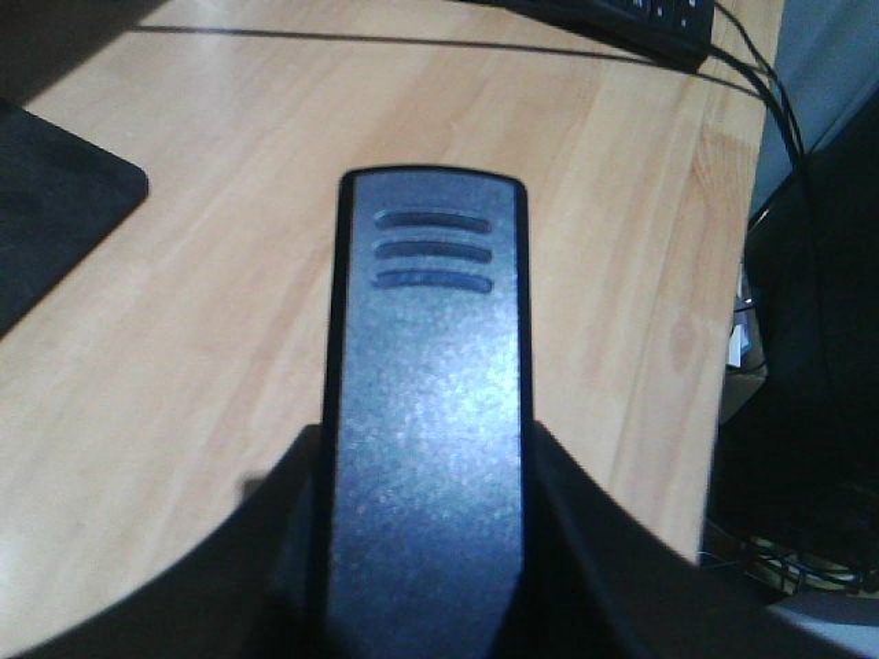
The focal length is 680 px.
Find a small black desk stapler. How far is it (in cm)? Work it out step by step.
Location: (425, 411)
Edges: (325, 407), (525, 423)
Span in the image = sqrt((525 - 325)^2 + (423 - 407)^2) = 201 px
Physical span ≈ 2.9 cm
Distance from the camera = focal length * physical span / span in the image = 680 * 2.9 / 201 = 9.8 cm
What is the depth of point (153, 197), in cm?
37.2
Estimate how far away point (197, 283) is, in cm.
34.0
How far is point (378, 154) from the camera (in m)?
0.423
